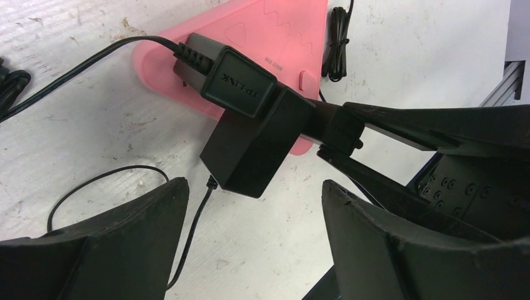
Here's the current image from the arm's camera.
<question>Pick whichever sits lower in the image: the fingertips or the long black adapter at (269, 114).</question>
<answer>The fingertips</answer>
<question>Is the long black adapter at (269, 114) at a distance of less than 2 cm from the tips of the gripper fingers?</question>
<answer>Nope</answer>
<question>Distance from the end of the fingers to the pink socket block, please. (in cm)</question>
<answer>10.3 cm</answer>
